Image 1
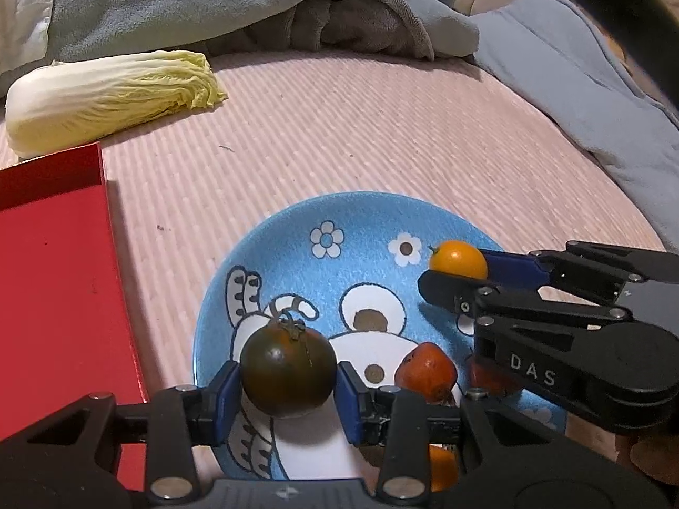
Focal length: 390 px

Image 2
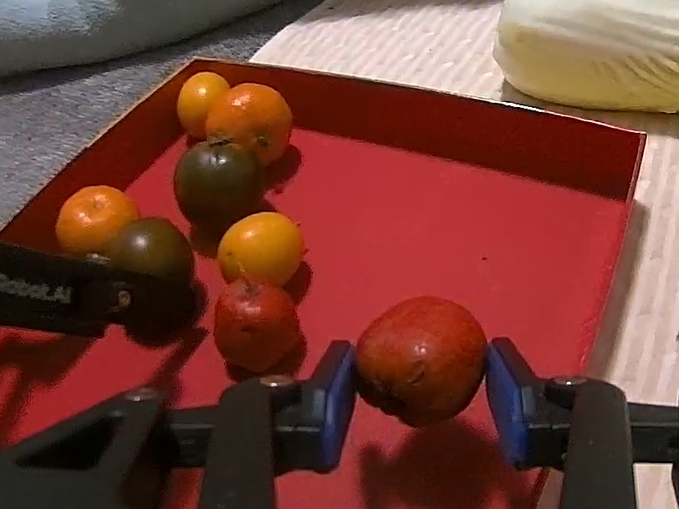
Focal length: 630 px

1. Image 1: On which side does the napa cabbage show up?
left
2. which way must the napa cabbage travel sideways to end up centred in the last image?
left
